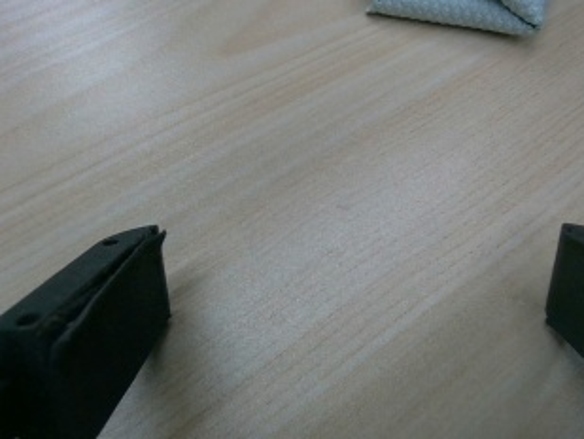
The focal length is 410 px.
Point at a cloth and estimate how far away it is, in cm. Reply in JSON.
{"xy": [494, 8], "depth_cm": 13.8}
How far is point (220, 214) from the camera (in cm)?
11.0
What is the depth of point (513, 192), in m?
0.114
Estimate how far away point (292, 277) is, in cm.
10.2
